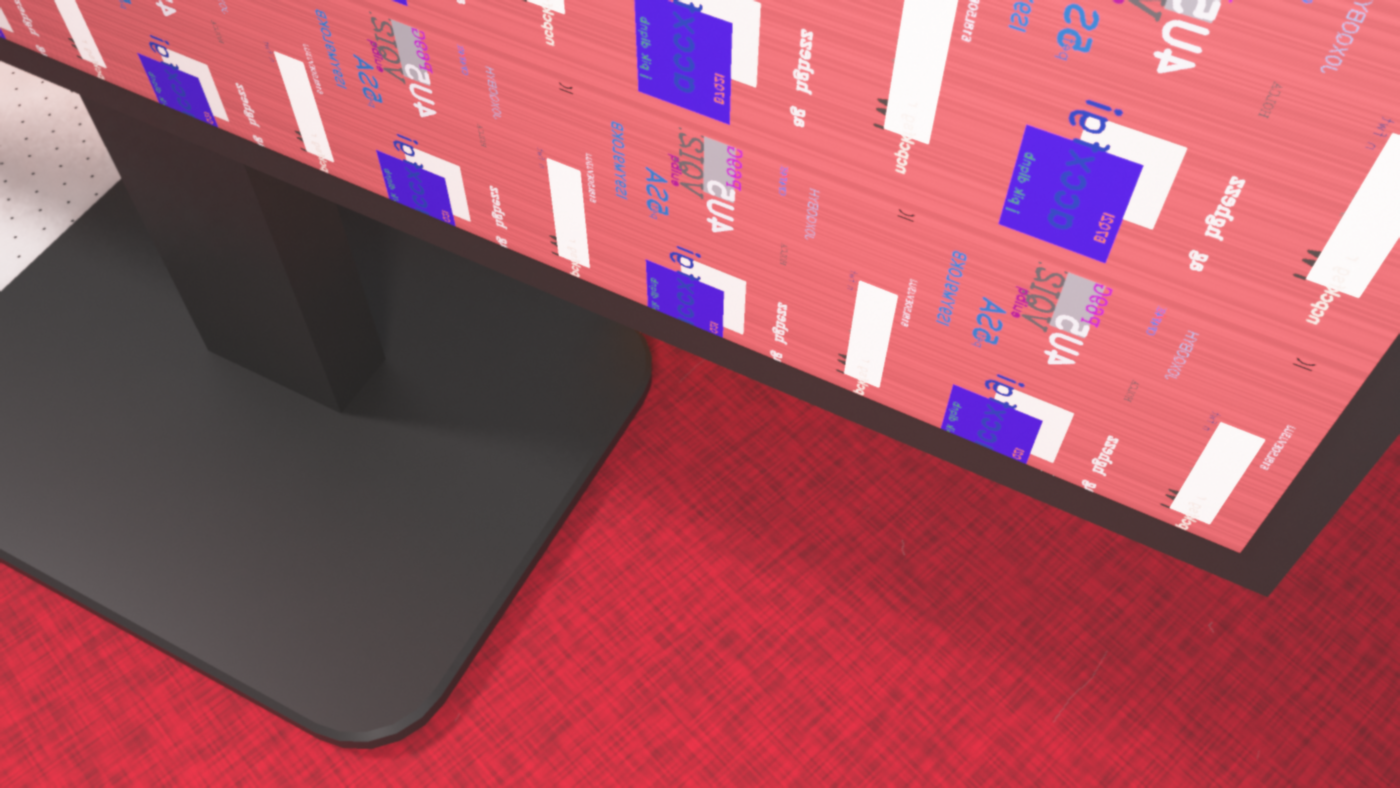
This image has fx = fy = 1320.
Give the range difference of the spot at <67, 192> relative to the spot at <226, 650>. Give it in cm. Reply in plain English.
11.6 centimeters farther.
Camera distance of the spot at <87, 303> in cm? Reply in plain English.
Maybe 45.5 centimeters.
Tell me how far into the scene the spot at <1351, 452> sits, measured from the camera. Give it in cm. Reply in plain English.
About 21.2 centimeters.
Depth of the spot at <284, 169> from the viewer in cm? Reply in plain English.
Its depth is about 30.8 centimeters.
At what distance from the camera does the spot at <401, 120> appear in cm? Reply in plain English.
Around 26.9 centimeters.
